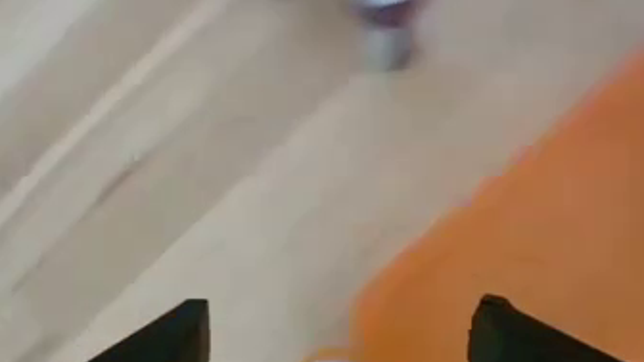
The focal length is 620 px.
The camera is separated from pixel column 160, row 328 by 9 cm.
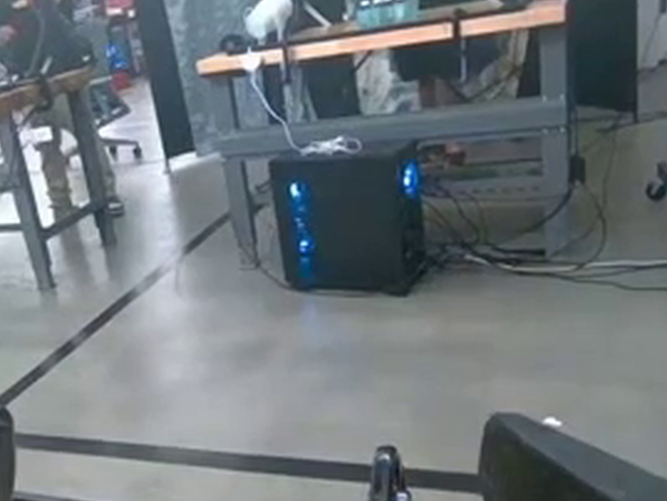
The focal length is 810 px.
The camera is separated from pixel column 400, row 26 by 220 cm.
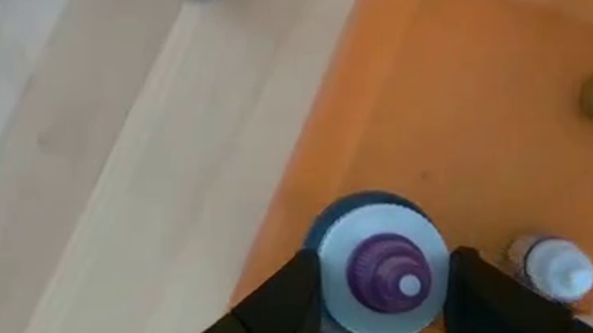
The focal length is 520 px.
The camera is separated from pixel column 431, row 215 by 20 cm.
